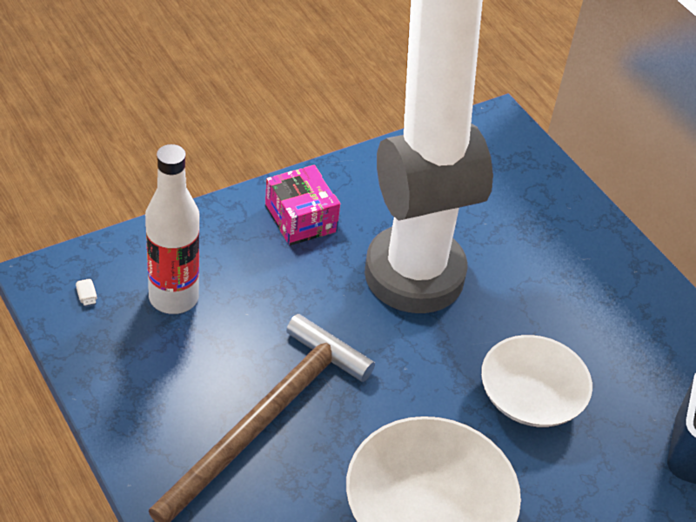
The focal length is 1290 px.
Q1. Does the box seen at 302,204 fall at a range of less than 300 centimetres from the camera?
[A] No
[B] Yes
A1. [B]

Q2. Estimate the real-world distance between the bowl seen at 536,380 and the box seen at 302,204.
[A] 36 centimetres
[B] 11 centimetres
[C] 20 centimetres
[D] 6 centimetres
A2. [A]

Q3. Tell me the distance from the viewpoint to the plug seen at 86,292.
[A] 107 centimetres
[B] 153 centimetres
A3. [B]

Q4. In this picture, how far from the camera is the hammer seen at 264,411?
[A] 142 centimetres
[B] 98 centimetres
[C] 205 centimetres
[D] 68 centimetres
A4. [A]

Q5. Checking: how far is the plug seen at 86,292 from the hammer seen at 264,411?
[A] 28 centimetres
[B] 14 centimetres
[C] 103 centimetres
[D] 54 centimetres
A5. [A]

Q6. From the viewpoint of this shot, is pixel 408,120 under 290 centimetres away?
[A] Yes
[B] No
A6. [A]

